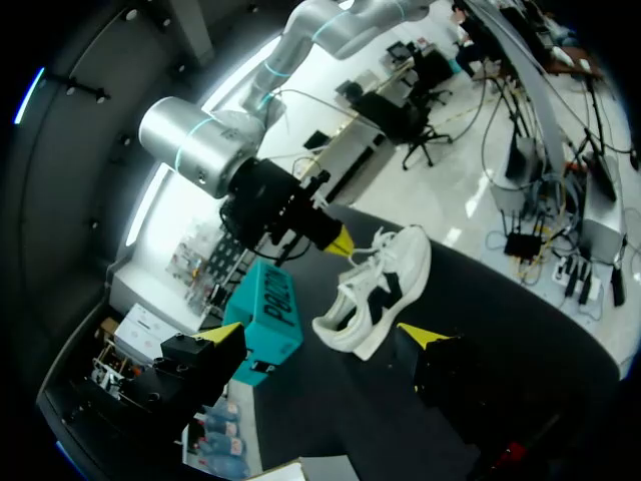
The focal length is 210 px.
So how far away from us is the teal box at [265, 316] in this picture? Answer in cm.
53.8 cm from the camera.
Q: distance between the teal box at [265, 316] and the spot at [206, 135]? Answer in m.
About 0.463 m, straight-line.
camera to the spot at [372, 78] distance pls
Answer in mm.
That's 2787 mm.
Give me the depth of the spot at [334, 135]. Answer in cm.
That's 260.3 cm.
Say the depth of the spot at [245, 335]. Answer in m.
0.492 m or so.
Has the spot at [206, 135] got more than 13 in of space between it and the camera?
no
